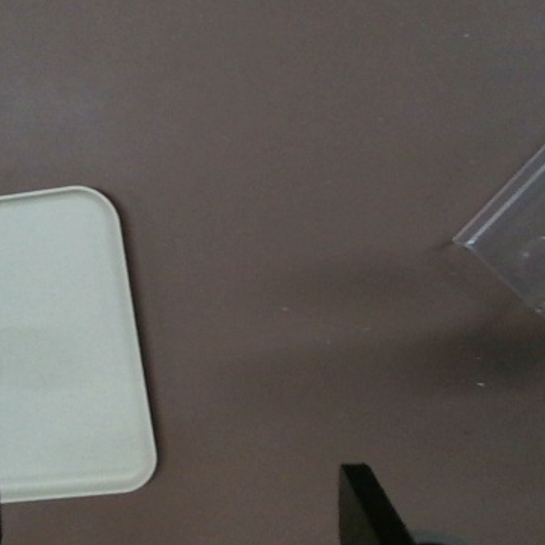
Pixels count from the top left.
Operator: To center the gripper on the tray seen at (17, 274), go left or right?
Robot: left
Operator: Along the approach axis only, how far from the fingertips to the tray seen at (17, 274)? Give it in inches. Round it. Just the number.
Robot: 14
